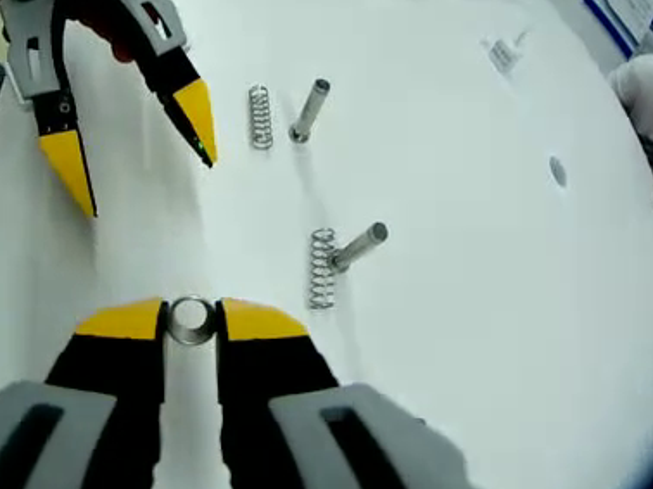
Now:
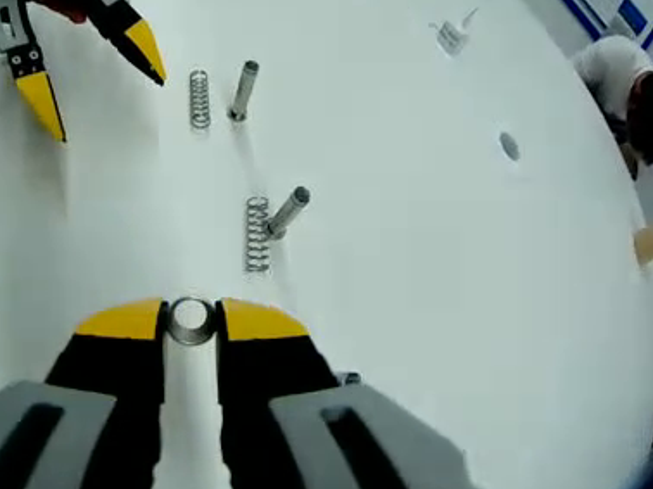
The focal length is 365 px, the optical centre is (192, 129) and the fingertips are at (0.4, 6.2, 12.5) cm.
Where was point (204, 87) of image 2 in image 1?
[265, 104]
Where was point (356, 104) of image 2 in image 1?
[418, 126]
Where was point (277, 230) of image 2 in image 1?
[342, 264]
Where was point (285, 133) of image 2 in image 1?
[349, 157]
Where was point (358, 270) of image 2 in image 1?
[420, 305]
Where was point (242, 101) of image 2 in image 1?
[307, 121]
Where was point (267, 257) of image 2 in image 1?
[331, 294]
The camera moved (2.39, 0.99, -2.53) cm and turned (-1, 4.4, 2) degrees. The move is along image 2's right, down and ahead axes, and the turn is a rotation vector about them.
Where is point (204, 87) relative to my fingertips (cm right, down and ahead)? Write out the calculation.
In image 1: (265, 104)
Lens distortion: small
Corrected for the turn = (265, 104) rotated by (1, -4.4, -2) degrees = (235, 96)
Parallax in x = 235 − 204 = 31 px
Pixels from centre = 235 − 192 = 43 px
Depth = (focal length × move right − pixels from centre × move ahead) / parallax = (365 × 2.39 − 43 × (-2.53)) / 31 = (872.35 − (-108.79)) / 31 = 981.14 / 31 = 31.6 cm
Right of the camera = (x − centre x) × depth / focal length = (204 − 192) × 31.6 / 365 = 1.0 cm
Down from the camera = (y − centre y) × depth / focal length = (87 − 129) × 31.6 / 365 = -3.6 cm
From the fingertips = (right, down, depth) − fingertips = (1.0, -3.6, 31.6) − (0.4, 6.2, 12.5) = (0.6, -9.8, 19.1) cm
Would the fingertips close on that exact spot? no
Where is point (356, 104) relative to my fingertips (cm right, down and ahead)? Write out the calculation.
In image 1: (418, 126)
Lens distortion: too large to triangulate
Depth ≈ 32.7 cm
Right of the camera ≈ 15.9 cm
Down from the camera ≈ -2.4 cm
From the fingertips = (right, down, depth) − fingertips = (15.9, -2.4, 32.7) − (0.4, 6.2, 12.5) = (15.5, -8.6, 20.2) cm
Would the fingertips close on that exact spot? no
